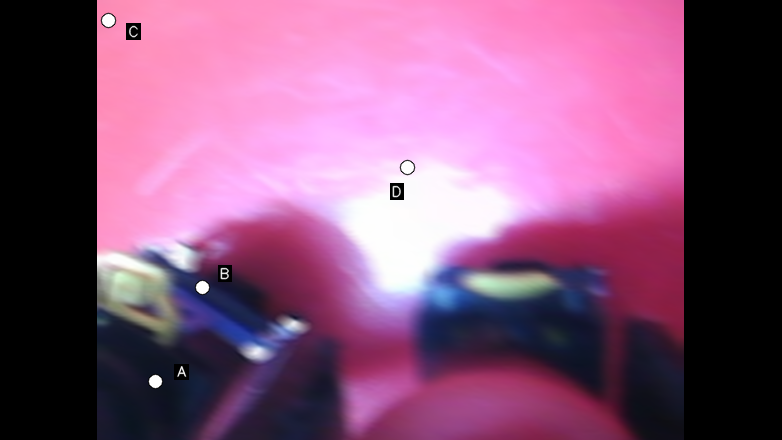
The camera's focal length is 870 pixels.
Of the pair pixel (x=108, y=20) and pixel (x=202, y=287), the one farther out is pixel (x=108, y=20).
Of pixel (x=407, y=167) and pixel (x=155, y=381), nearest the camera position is pixel (x=155, y=381).
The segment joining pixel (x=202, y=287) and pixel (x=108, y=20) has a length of 6 centimeters.
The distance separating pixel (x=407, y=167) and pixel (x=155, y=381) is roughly 6 centimeters.
